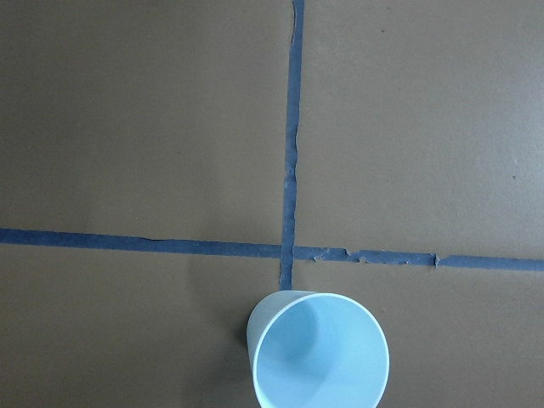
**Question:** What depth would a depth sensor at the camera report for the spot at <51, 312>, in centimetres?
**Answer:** 25.8 cm.

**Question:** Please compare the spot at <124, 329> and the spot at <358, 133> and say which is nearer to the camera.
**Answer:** The spot at <124, 329>.

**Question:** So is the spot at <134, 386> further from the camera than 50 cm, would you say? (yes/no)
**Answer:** No.

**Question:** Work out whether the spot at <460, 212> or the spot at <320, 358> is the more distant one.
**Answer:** The spot at <460, 212>.

